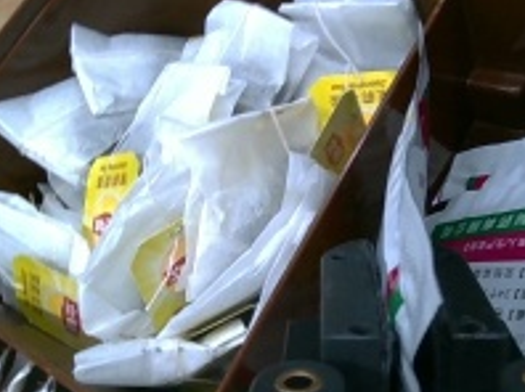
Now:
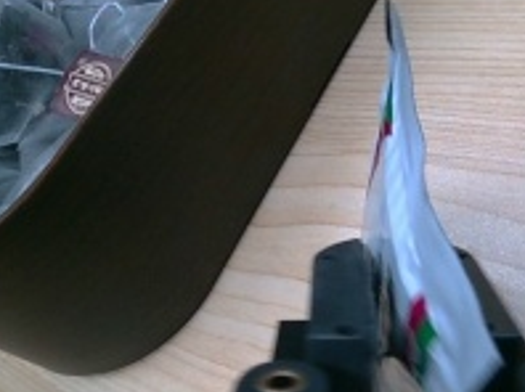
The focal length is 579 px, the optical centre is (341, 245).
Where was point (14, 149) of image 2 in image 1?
out of view
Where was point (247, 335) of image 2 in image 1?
out of view
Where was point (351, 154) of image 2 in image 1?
out of view
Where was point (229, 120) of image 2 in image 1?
out of view
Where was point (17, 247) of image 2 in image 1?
out of view
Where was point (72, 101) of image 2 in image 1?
out of view
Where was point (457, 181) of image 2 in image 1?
out of view
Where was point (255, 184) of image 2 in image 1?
out of view
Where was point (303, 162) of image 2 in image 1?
out of view
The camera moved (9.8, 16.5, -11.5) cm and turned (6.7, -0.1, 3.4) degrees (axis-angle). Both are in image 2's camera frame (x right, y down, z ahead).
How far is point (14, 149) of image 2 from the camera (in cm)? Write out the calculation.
Same point in image 1: out of view, so can't triangulate
Depth ≈ 16.0 cm
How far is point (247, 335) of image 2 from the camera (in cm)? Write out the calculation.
Same point in image 1: out of view, so can't triangulate
Depth ≈ 16.1 cm
